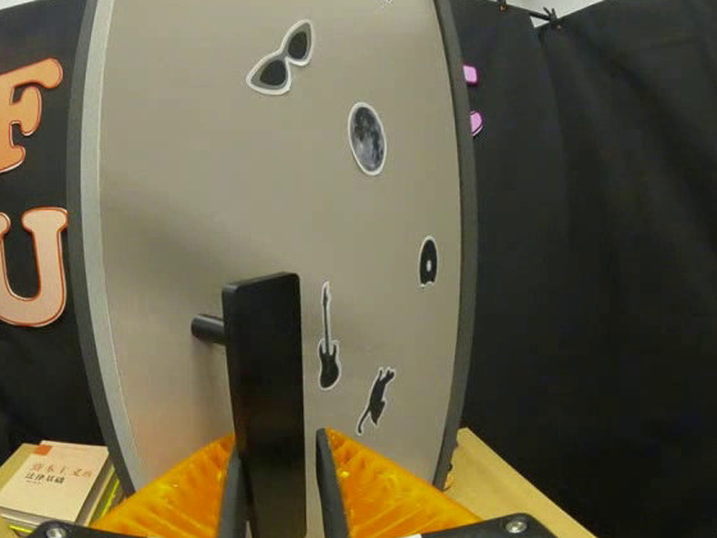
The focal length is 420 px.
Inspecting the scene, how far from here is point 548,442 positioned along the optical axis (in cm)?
115.5

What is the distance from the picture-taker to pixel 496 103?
100.7cm

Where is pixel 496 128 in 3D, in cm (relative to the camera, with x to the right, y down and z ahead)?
(37.6, -41.3, 101.2)

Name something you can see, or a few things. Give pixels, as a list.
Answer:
- black door handle [265,409]

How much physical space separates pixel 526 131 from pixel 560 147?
0.13 metres

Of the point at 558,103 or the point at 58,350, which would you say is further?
the point at 558,103

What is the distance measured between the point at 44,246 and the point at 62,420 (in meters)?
0.46

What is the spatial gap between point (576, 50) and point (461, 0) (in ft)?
1.27

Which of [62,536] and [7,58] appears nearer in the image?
[62,536]

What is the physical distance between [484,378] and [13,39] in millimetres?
1565

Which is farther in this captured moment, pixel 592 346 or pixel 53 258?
pixel 592 346

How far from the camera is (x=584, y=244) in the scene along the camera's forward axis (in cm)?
107.7

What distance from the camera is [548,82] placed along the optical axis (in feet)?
3.45

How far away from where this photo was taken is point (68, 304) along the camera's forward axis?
704 millimetres

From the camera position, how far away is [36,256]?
673 millimetres

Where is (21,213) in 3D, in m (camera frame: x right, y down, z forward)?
(-0.686, -0.131, 0.653)

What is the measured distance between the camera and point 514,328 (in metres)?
1.08

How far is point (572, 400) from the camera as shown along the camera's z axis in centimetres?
110.0
